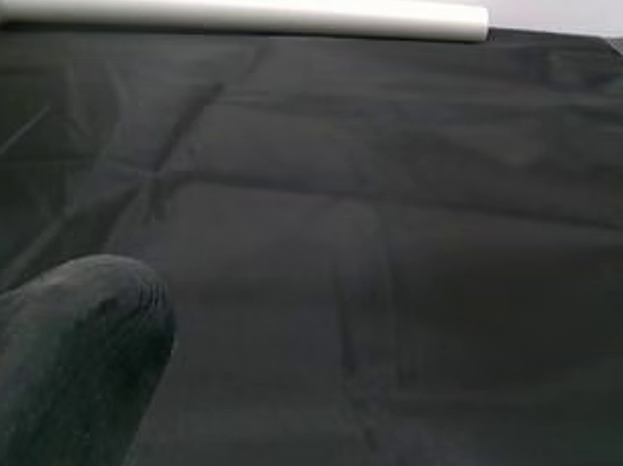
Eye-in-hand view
distance from camera to point [505, 298]?
A) 28.0 cm
B) 19.2 cm
A

which of point [528, 70] and point [493, 143] does the camera see from farther away
A) point [493, 143]
B) point [528, 70]
B

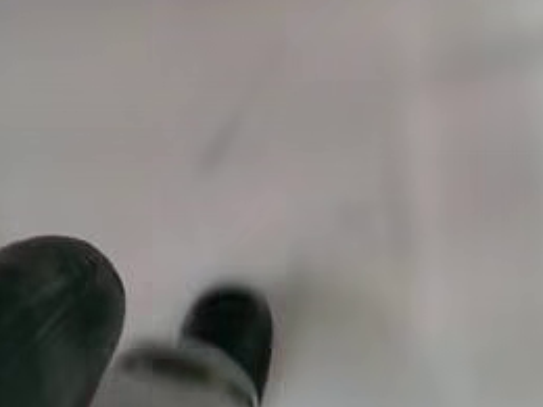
distance from camera to point [349, 224]?
A) 61.9 cm
B) 241.5 cm
C) 477.2 cm
D) 122.2 cm
A

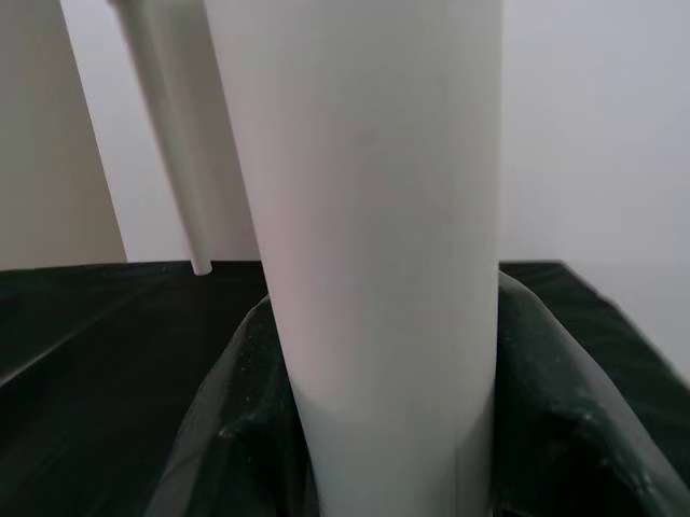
distance from camera to point [277, 247]?
A) 9.7 cm
B) 2.1 cm
C) 3.5 cm
D) 5.8 cm
D

